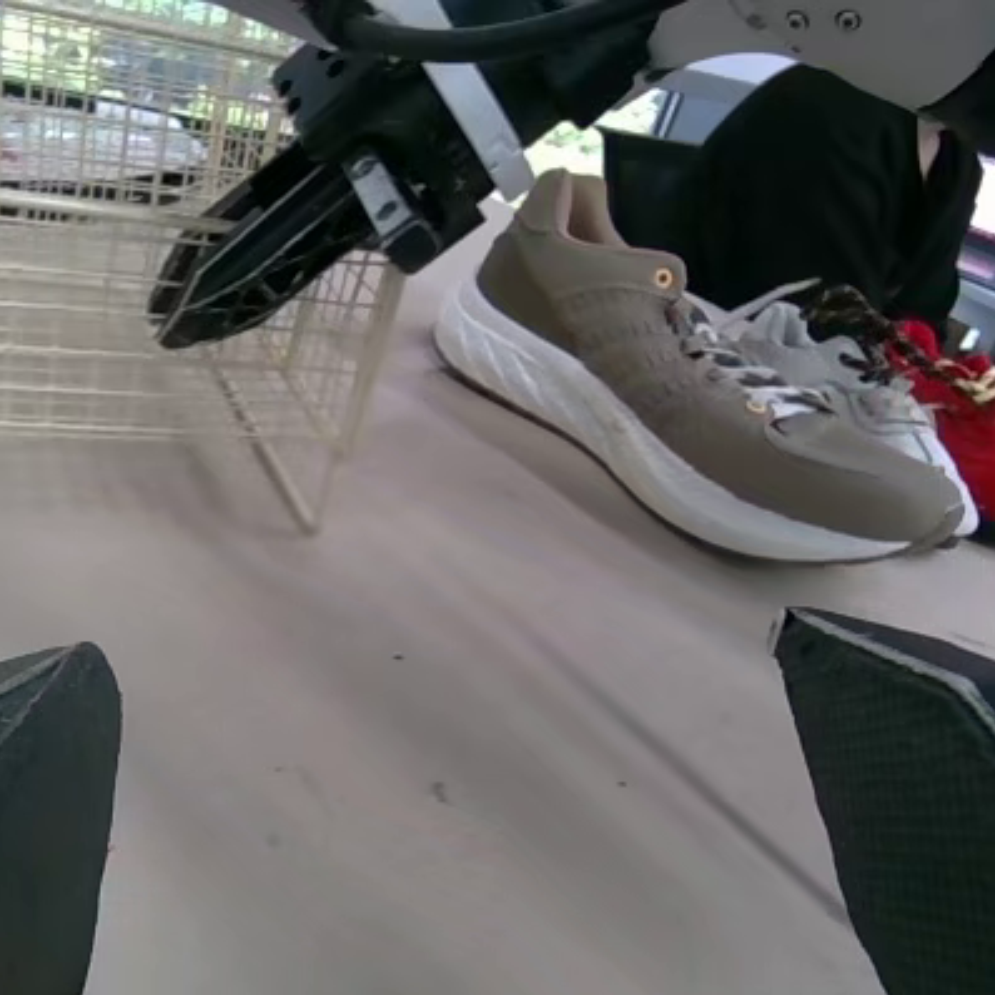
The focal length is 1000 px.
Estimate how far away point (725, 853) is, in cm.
26.3
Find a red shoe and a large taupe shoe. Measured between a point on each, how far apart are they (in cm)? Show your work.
Red shoe: at (986, 432), depth ≈ 50.2 cm
Large taupe shoe: at (575, 324), depth ≈ 45.3 cm
Offset in the image plane ≈ 22.1 cm
Depth offset = 50.2 − 45.3 = 4.9 cm
Straight-line distance = √(offset in the image plane² + depth offset²) = √(22.1² + 4.9²) = 22.6 cm
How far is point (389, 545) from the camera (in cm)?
34.9
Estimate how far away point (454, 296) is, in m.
0.508
